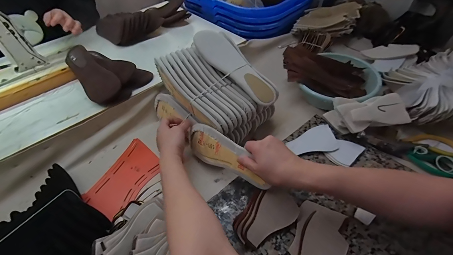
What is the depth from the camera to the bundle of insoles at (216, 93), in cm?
52.1
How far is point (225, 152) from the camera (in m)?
0.447
